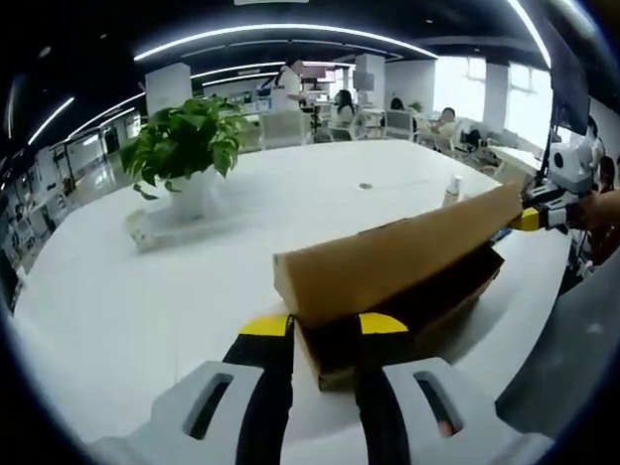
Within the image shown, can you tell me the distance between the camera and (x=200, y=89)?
462.8 centimetres

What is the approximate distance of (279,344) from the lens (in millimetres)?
77

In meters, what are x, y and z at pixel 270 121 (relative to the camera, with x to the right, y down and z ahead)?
(-0.407, -1.111, 1.893)

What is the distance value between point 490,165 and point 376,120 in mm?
2827

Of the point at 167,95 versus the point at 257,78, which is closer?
the point at 167,95

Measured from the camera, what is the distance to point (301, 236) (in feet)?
1.395

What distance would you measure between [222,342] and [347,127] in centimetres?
288.9

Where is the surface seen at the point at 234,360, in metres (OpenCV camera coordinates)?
(-0.028, 0.047, 0.064)

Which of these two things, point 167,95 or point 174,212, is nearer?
point 174,212

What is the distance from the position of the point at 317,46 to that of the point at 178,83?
3883 mm

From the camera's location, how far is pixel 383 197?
54.7 centimetres

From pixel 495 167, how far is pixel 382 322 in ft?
16.058

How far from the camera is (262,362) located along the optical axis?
0.065 metres

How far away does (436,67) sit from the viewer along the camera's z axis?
11.812 feet

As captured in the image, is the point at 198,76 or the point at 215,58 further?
the point at 198,76

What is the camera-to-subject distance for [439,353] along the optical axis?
0.674 ft

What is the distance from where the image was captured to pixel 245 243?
16.28 inches

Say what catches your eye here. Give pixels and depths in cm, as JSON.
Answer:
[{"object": "potted plant", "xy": [185, 141], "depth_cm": 35.7}, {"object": "lid", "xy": [398, 255], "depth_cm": 11.0}]
